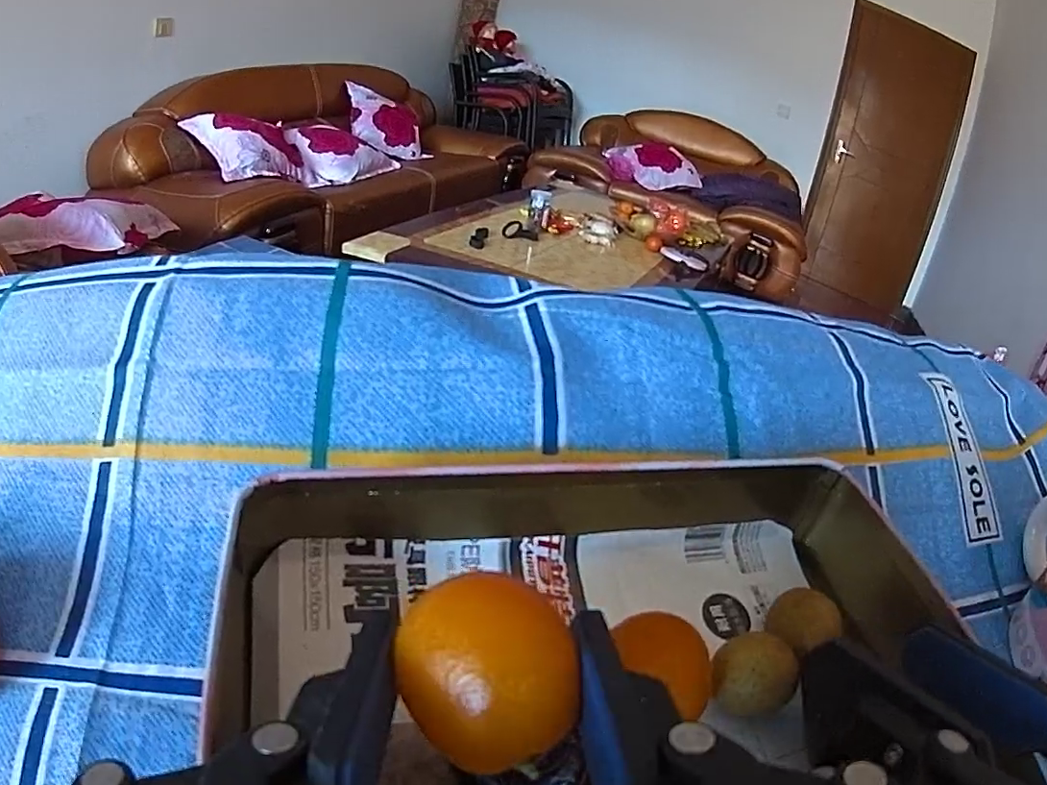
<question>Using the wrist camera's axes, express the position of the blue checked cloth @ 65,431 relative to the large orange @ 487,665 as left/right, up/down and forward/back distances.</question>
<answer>6.0 inches to the left / 1.9 inches up / 3.1 inches forward</answer>
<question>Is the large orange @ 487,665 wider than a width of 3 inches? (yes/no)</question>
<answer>No</answer>
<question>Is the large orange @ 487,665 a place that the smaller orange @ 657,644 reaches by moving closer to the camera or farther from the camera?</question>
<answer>Closer</answer>
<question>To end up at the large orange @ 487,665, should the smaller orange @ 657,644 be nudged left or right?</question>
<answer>Left</answer>
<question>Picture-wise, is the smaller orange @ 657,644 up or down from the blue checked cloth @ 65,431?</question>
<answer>Down</answer>
